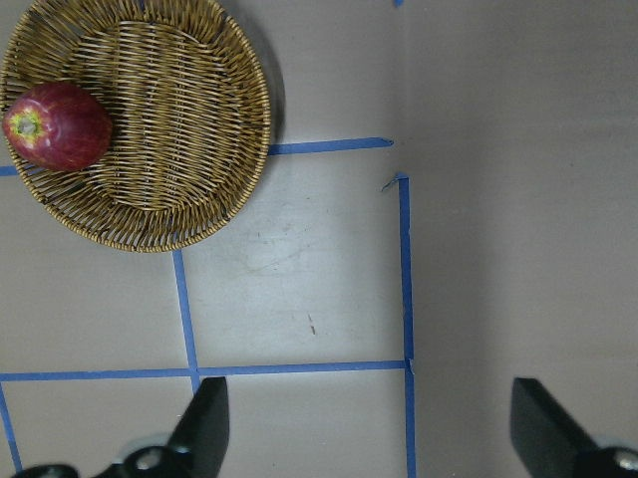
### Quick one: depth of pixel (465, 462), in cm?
That's 53.3 cm.

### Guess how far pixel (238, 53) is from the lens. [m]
It's 0.412 m away.

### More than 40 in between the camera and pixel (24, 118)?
Nope.

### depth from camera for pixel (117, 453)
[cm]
Around 55.6 cm.

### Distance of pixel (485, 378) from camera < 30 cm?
Nope.

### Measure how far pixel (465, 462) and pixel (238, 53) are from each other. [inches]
I get 19.6 in.

